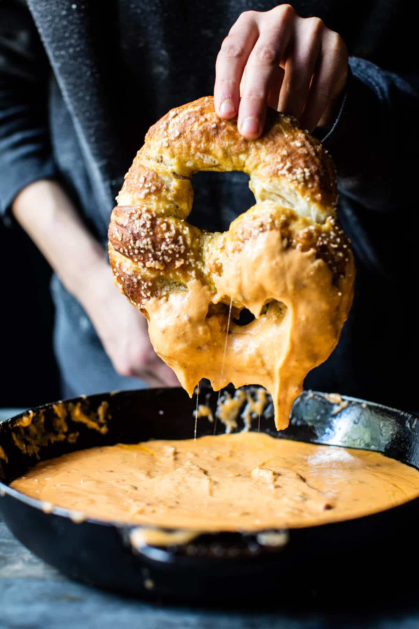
| width across the soft pretzel near <237, 260> | 15.0cm |
| the soft pretzel near <237, 260> / the skillet handle near <201, 544> distance | 18.1cm |
| range to the skillet handle near <201, 544> | 52.3cm |
| object length the soft pretzel near <237, 260> | 22.4cm |
| longest extent of the skillet handle near <201, 544> | 8.9cm |
